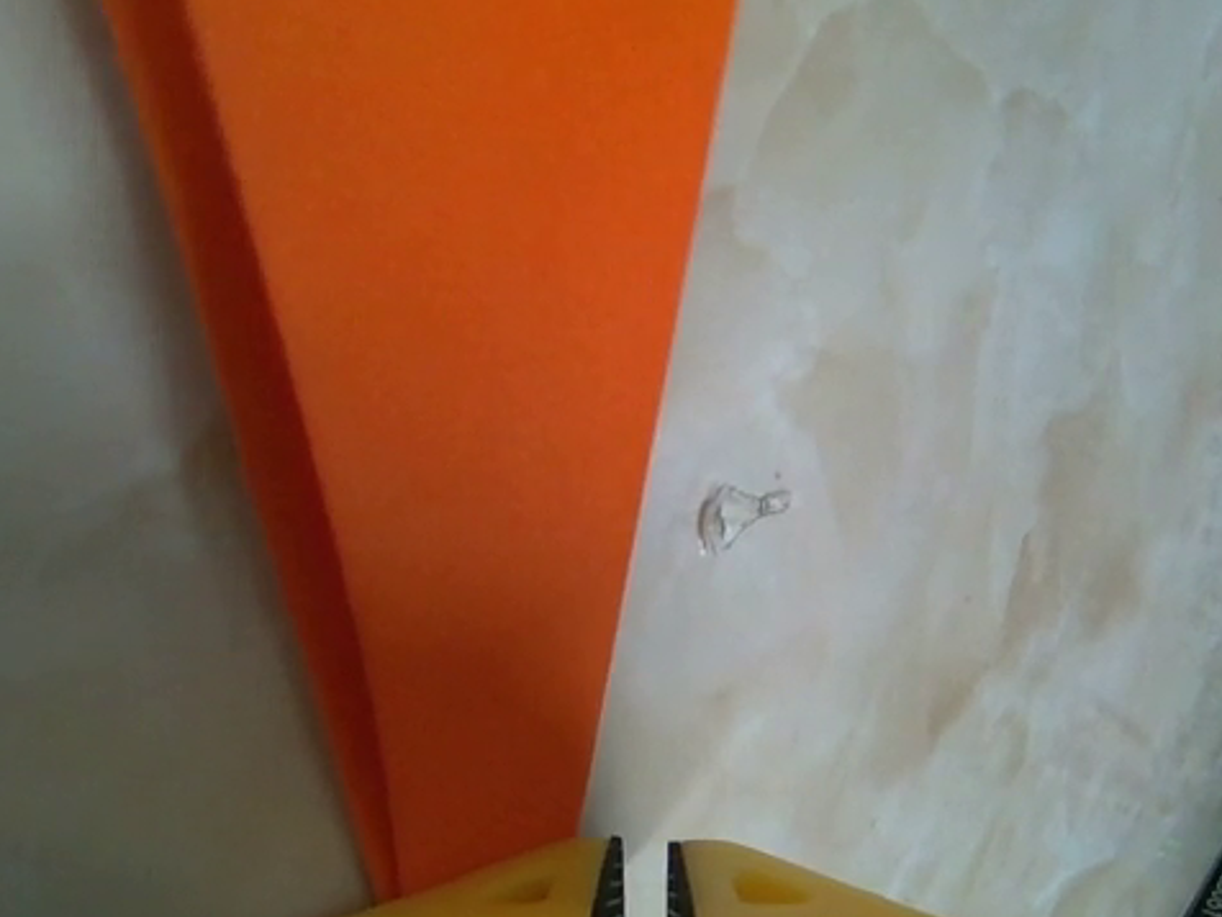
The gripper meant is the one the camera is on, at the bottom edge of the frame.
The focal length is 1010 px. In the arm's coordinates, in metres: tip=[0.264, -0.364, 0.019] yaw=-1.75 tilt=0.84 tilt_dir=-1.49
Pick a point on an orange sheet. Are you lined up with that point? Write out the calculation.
Orange sheet: pixel (427, 111)
Spot straight below the gripper: (601, 861)
Error right in the image ≈ -0.019 m
Error up in the image ≈ 0.066 m
Image right, in the arm's axes = (cos(yaw), sin(yaw)) = (cos(-1.75), sin(-1.75)) = (-0.178, -0.984)
Image up, in the arm's axes = (-sin(yaw), cos(yaw)) = (0.984, -0.178)
Move = error right × image right + error up × image up = -0.019 × (-0.178, -0.984) + 0.066 × (0.984, -0.178) = (0.068, 0.007) m
New position = tip + move = (0.264, -0.364) + (0.068, 0.007) = (0.332, -0.357) m
Length of the move = √(0.068² + 0.007²) = 0.068 m
Lined up (within 0.02 m)? 0.068 ≥ 0.02, so no
